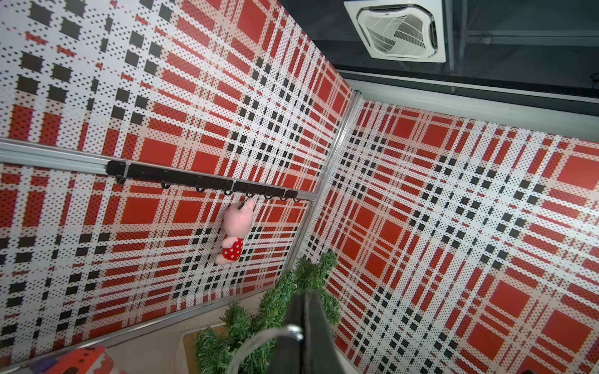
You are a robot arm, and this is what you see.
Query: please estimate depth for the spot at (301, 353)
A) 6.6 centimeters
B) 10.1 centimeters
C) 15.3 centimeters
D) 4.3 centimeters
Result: A
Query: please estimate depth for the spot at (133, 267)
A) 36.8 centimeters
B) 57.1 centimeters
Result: B
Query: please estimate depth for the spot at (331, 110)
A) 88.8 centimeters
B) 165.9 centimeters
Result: A
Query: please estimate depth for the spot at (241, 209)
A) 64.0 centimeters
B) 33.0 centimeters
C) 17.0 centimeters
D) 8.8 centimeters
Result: A
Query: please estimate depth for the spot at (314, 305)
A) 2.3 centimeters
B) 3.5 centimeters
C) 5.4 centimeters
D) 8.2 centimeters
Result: D
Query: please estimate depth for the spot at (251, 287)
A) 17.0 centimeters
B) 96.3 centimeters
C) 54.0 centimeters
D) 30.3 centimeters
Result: B
